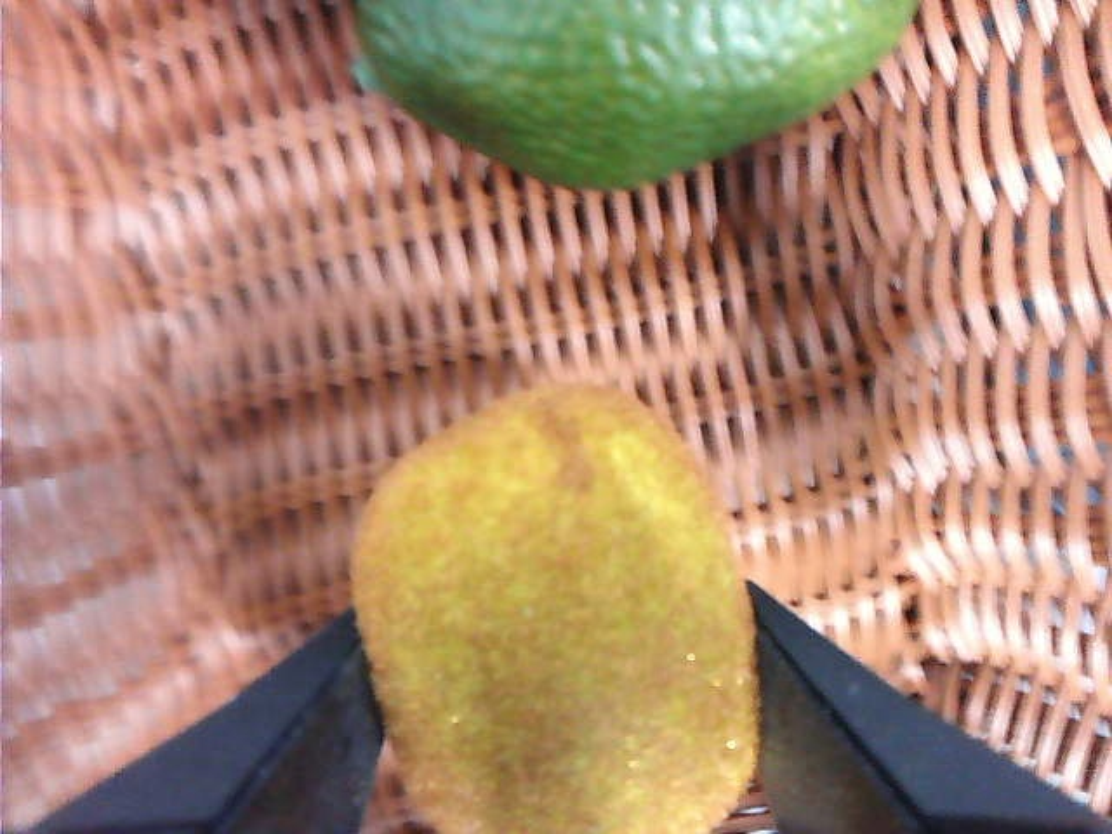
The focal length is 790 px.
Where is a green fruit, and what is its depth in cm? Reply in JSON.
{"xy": [626, 79], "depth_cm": 10.4}
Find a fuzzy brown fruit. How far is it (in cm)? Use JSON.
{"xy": [556, 608], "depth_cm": 9.8}
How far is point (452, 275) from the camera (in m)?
0.15
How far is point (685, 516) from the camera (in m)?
0.10
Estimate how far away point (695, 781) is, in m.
0.10
